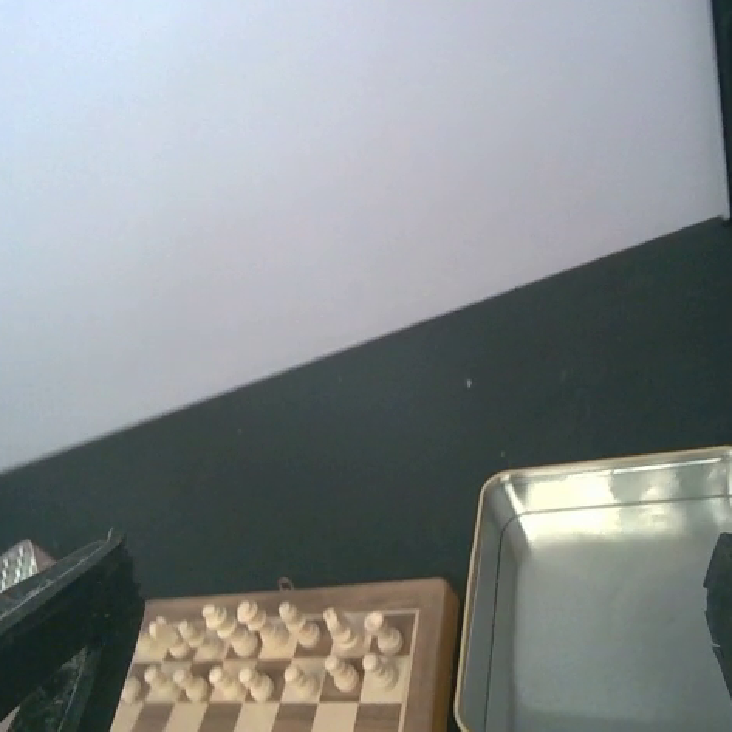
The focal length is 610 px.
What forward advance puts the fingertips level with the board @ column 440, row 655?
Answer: 19.9 cm
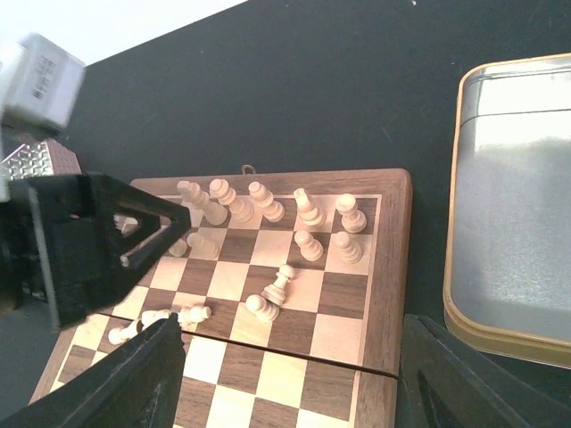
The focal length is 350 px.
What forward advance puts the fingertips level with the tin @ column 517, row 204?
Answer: 15.1 cm
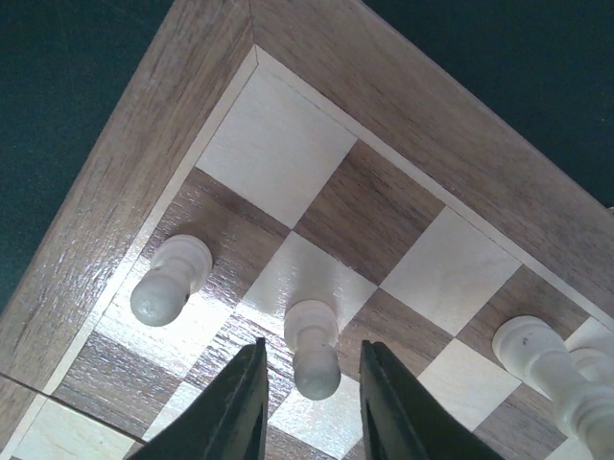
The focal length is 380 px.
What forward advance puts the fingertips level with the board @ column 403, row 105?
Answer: 2.7 cm
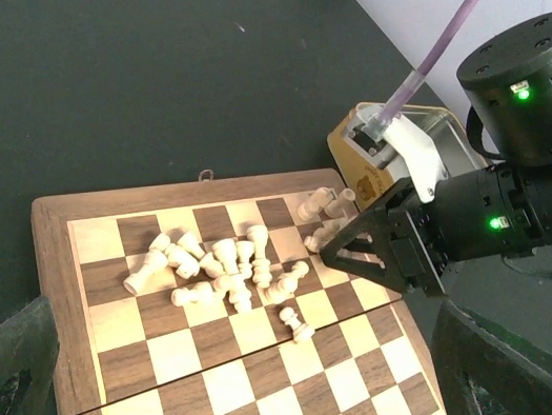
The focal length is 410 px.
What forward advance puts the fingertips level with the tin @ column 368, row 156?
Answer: 19.7 cm
